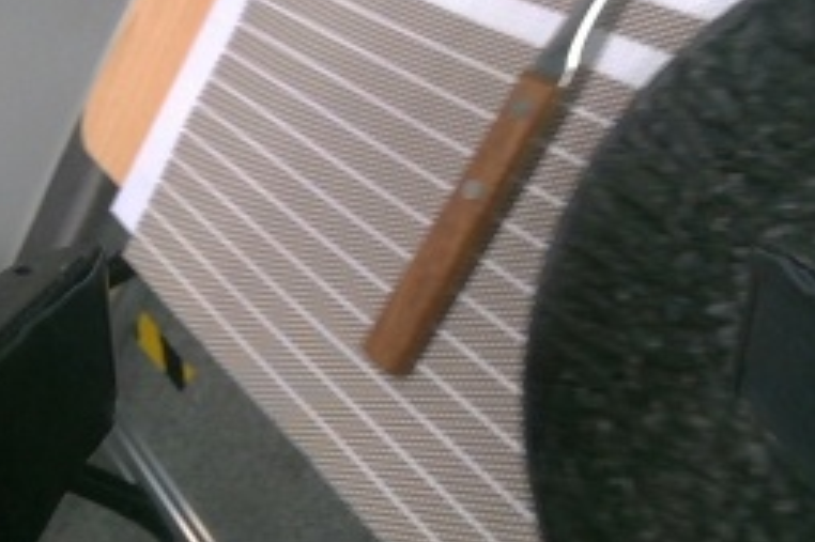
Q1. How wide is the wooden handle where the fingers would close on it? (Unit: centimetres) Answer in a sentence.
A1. I'd put it at 1.5 centimeters.

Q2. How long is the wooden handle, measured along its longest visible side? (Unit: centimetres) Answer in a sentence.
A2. It's 9.7 centimeters long.

